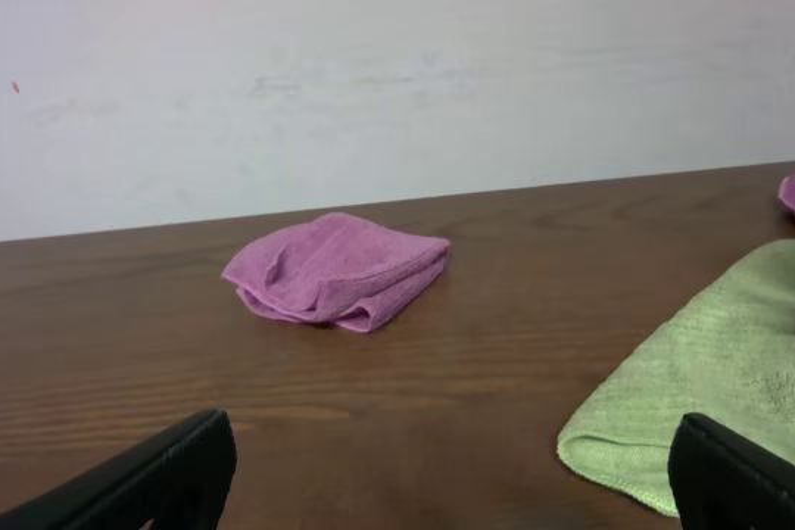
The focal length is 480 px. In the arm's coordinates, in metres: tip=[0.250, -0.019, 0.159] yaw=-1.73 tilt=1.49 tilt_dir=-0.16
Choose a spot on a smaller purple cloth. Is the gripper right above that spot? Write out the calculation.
Smaller purple cloth: pixel (301, 270)
Going straight down, the gripper lands: below the image
Offset right in the image ≈ -0.141 m
Offset up in the image ≈ 0.313 m
Image right, in the arm's axes = (cos(yaw), sin(yaw)) = (cos(-1.73), sin(-1.73)) = (-0.159, -0.987)
Image up, in the arm's axes = (-sin(yaw), cos(yaw)) = (0.987, -0.159)
Move = offset right × image right + offset up × image up = -0.141 × (-0.159, -0.987) + 0.313 × (0.987, -0.159) = (0.331, 0.089) m
Goal = tip + move = (0.250, -0.019) + (0.331, 0.089) = (0.581, 0.070) m
Length of the move = √(0.331² + 0.089²) = 0.343 m
Lined up (within 0.02 m)? 0.343 ≥ 0.02, so no
